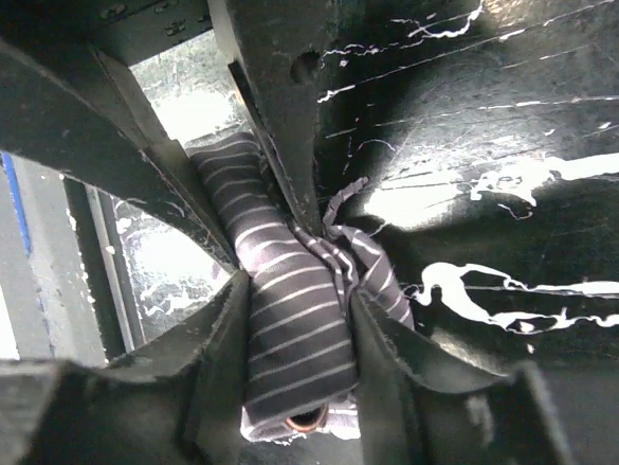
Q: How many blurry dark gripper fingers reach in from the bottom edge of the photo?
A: Two
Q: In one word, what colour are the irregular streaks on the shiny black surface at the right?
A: White
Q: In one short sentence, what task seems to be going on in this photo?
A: A gripper is picking up or moving a bunched striped cloth.
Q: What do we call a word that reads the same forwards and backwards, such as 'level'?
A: A palindrome
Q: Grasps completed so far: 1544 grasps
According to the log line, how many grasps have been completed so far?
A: 1544 grasps
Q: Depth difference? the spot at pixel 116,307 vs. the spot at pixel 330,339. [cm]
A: Around 13.8cm.
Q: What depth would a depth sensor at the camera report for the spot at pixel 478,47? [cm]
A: Around 12.6cm.
